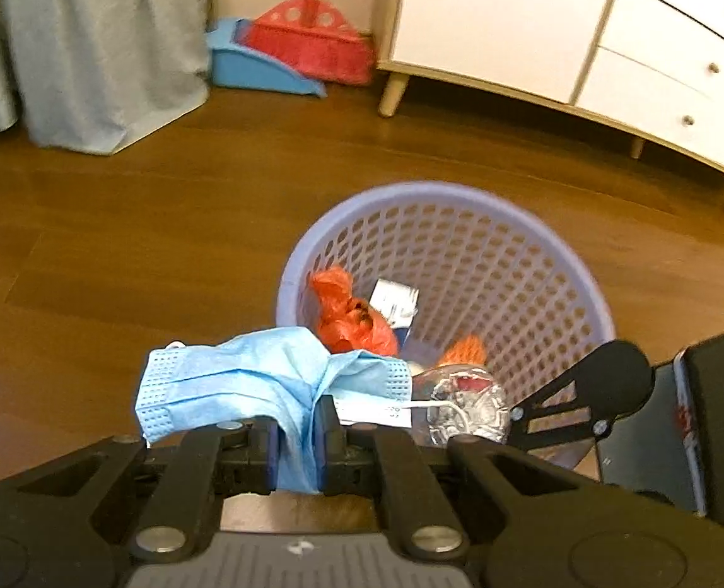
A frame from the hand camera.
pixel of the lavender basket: (x=552, y=267)
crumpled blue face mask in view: Yes.
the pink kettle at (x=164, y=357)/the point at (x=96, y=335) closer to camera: Not in this picture.
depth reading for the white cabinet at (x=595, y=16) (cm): 65.6
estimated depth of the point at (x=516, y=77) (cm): 76.4
